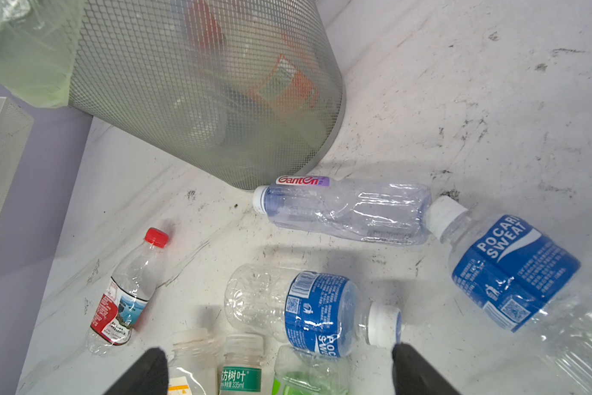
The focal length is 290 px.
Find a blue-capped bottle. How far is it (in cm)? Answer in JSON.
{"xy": [307, 307], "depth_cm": 24.0}
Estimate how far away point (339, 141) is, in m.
0.35
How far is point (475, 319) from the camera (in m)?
0.23
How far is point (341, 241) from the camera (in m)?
0.31
